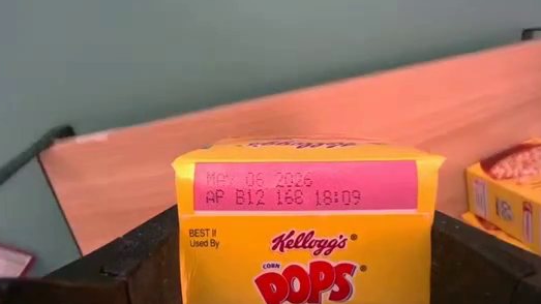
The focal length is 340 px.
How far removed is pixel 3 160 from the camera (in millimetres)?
236

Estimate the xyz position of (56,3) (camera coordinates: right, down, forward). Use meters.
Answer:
(-0.139, -0.097, 0.214)

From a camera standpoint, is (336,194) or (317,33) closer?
(336,194)

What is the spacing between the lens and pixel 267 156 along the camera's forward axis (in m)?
0.093

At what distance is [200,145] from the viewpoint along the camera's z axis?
21.5 centimetres

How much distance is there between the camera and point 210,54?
0.813 feet

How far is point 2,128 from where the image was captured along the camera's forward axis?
0.755 feet

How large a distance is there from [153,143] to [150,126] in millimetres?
11

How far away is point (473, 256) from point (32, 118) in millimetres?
270

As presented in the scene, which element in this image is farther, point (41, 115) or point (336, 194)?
point (41, 115)

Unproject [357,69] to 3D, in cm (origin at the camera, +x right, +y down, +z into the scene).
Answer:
(7.3, -6.9, 28.1)

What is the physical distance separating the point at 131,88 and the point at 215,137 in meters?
0.080

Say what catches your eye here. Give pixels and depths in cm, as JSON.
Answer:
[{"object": "yellow cereal box", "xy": [308, 236], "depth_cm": 9.0}]

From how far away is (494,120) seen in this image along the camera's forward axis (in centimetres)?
27.2

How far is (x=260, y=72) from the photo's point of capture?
261 millimetres

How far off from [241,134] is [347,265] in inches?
5.60

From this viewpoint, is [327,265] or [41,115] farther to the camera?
[41,115]

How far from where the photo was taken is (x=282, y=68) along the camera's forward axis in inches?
10.42
